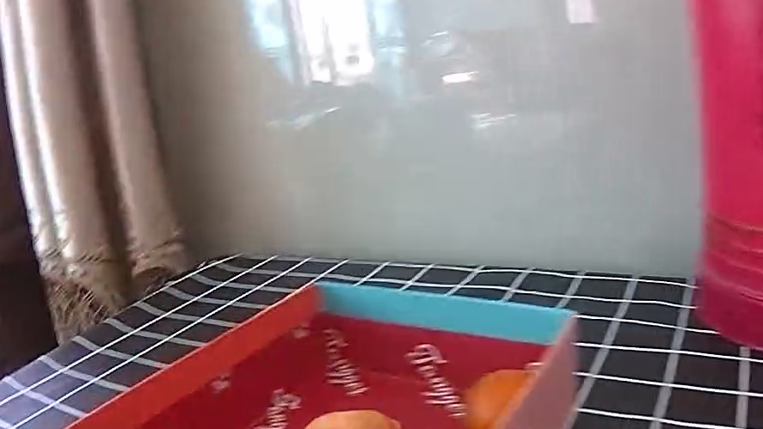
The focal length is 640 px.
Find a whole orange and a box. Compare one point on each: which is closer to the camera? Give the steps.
Whole orange: at (483, 401), depth ≈ 29.1 cm
Box: at (335, 346), depth ≈ 40.8 cm
Compare the depths: 29.1 < 40.8
Closer to the camera: whole orange
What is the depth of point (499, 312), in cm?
32.9
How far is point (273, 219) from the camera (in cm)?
70.6
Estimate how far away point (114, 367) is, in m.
0.474
